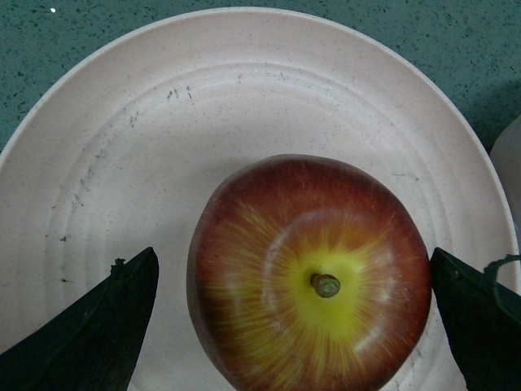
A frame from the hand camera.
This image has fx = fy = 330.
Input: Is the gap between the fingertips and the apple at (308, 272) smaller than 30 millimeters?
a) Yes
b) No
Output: a
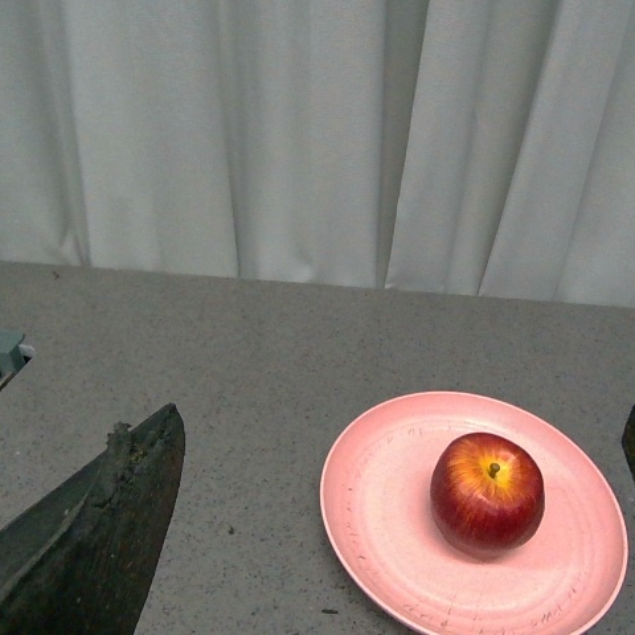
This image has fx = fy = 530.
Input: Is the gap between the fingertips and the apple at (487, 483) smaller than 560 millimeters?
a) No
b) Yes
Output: b
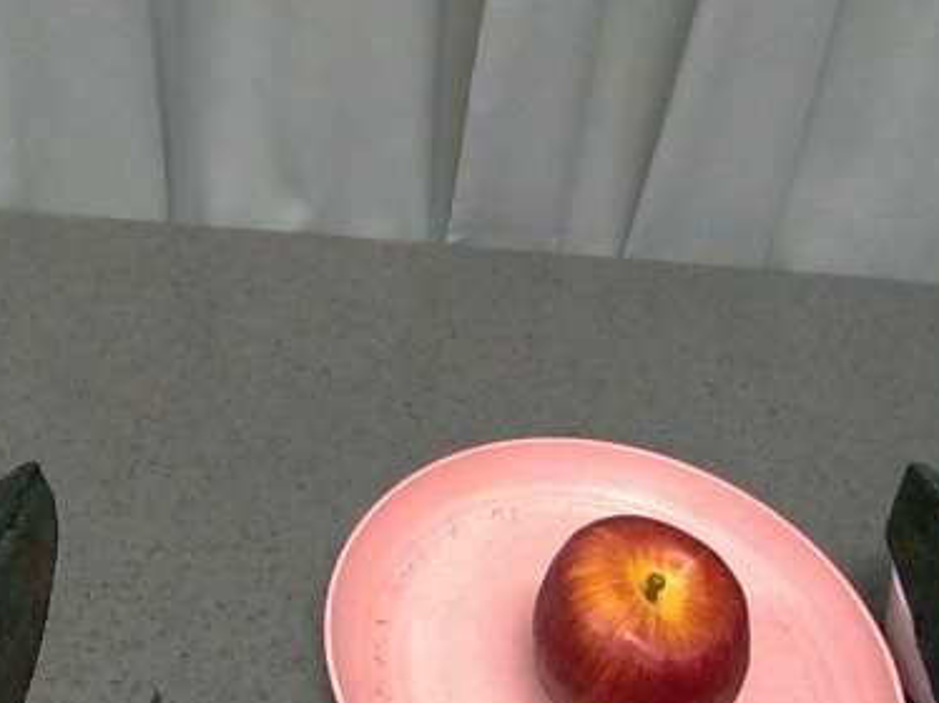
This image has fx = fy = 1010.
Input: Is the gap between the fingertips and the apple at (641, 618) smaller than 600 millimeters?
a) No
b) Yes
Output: b
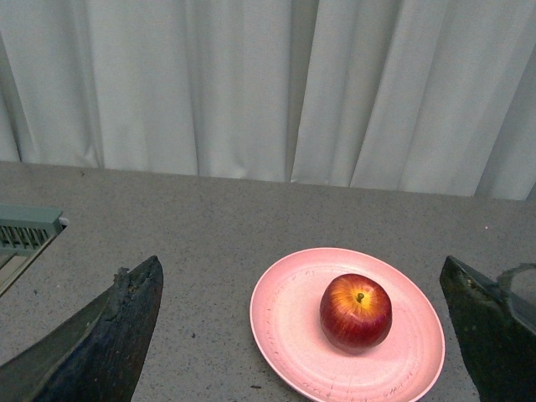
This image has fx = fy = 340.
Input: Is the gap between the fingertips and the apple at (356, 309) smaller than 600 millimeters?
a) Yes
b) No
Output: a
